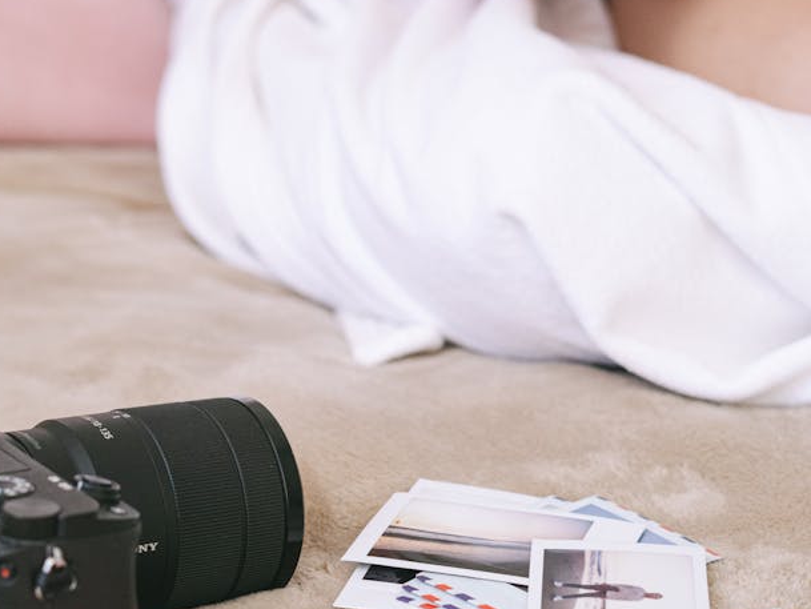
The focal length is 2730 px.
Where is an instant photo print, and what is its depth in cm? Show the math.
Pixel: (473, 535)
Opposite edges: (353, 543), (634, 535)
Size in the image = √((634 - 353)² + (543 - 535)²) = 281 px
Actual size ≈ 10.3 cm
Distance from the camera = focal length × actual size / size in the image = 2730 × 10.3 / 281 = 100.1 cm
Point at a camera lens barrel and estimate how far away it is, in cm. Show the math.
Pixel: (192, 492)
Opposite edges: (39, 423), (296, 555)
Size in the image = √((296 - 39)² + (555 - 423)²) = 289 px
Actual size ≈ 9.9 cm
Distance from the camera = focal length × actual size / size in the image = 2730 × 9.9 / 289 = 93.5 cm
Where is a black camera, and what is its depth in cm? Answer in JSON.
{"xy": [56, 540], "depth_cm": 82.7}
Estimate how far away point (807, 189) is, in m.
1.134
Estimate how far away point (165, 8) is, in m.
1.516
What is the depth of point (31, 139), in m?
1.464
